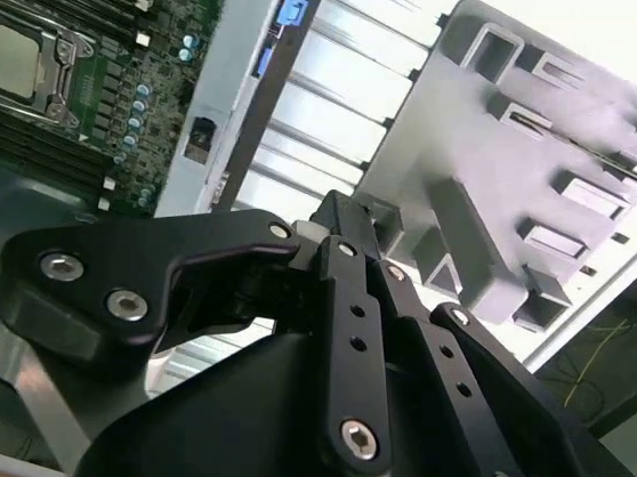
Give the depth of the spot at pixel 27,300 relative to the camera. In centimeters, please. I'd estimate 6.7 cm.
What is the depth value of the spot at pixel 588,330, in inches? Estimated at 59.9 in.
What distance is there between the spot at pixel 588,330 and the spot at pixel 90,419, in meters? Roughly 1.757 m in a straight line.
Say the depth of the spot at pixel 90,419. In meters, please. Estimated at 0.065 m.
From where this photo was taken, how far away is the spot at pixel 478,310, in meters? The spot at pixel 478,310 sits about 0.259 m away.
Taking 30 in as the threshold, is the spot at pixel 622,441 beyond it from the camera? yes
